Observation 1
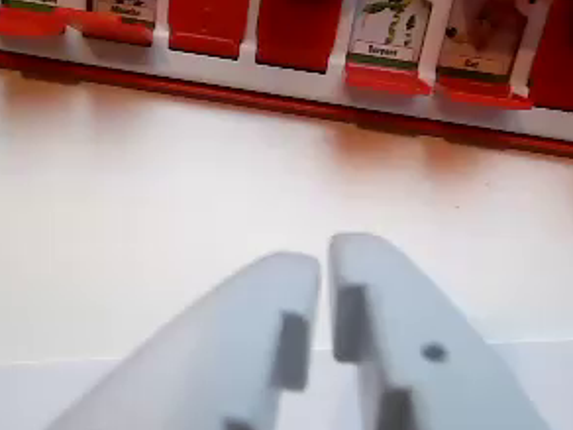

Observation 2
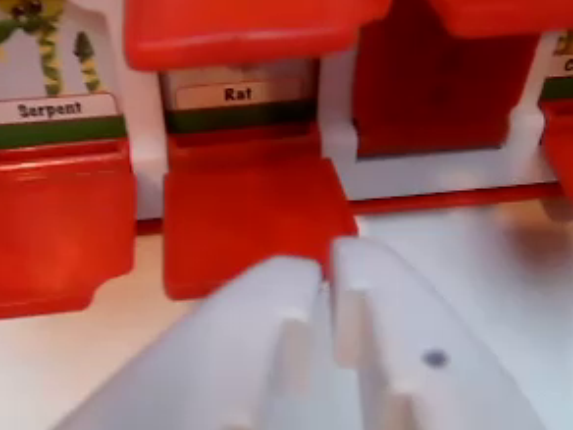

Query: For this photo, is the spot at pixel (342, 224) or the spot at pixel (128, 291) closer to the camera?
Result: The spot at pixel (342, 224)
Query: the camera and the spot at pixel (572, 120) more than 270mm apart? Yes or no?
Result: No
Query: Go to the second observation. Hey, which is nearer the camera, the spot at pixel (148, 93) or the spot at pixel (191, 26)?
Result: The spot at pixel (191, 26)
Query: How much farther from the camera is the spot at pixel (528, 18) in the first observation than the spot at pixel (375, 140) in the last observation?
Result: 114mm
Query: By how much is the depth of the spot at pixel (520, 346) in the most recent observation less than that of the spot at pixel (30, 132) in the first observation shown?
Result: 106mm
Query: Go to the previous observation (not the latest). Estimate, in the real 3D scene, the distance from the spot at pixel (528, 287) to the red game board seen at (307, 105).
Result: 99mm
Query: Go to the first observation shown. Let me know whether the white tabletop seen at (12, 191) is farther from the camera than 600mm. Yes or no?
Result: No
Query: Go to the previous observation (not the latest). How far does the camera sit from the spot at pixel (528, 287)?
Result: 235mm
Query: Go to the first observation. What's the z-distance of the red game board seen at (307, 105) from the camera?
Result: 248mm
